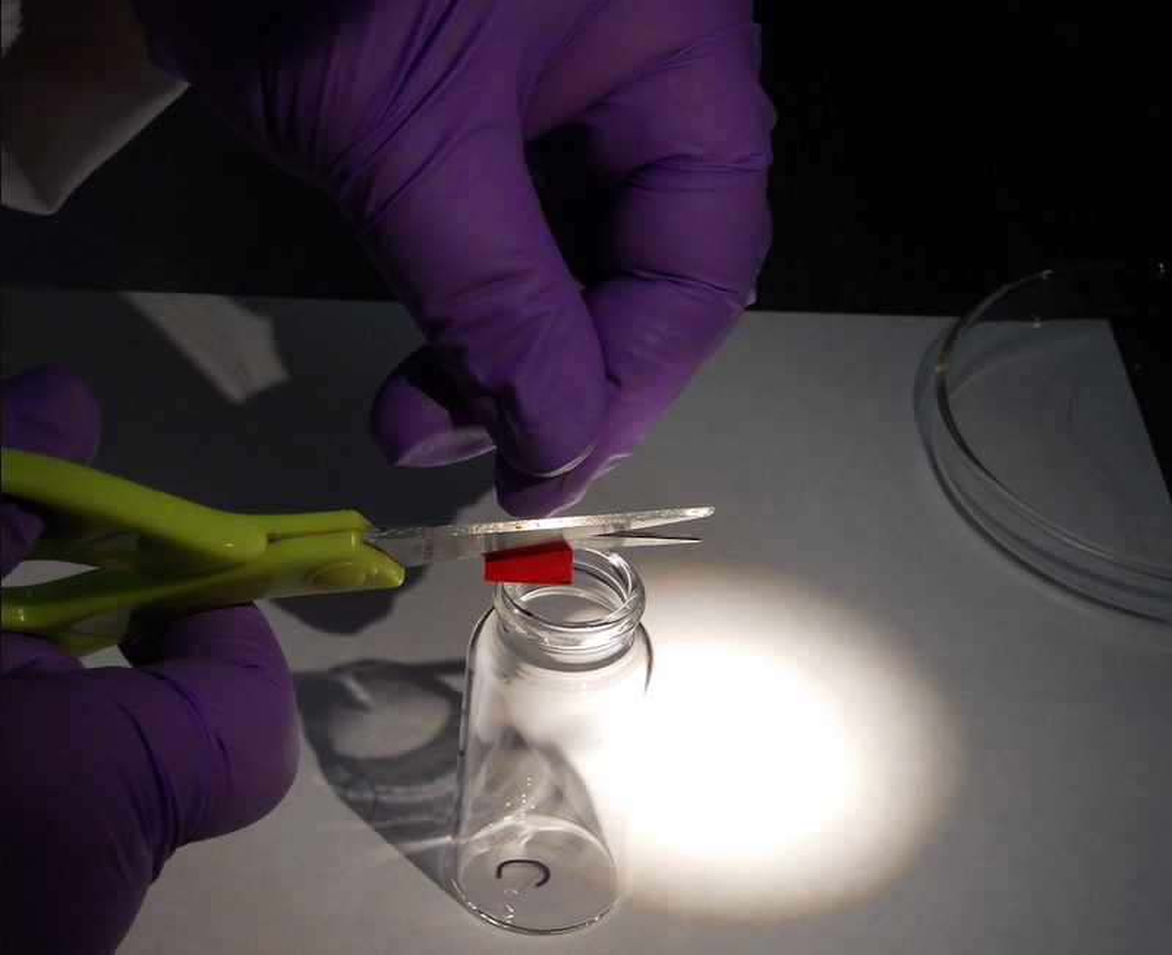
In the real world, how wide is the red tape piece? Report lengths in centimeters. About 0.5cm.
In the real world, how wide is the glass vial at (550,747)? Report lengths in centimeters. About 2.6cm.
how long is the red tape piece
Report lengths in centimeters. About 1.2cm.
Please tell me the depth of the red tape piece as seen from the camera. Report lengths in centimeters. About 24.9cm.
